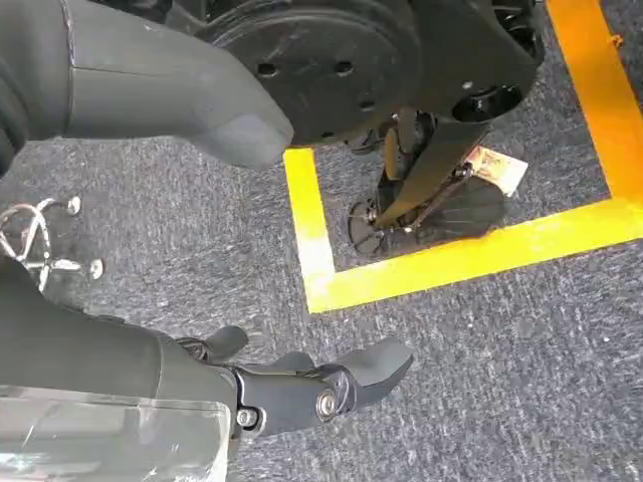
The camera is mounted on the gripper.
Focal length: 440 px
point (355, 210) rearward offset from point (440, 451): 113 millimetres.
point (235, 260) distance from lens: 863 millimetres.
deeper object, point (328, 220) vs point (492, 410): Point (328, 220).
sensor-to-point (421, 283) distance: 703 millimetres.
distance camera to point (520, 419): 613 millimetres.
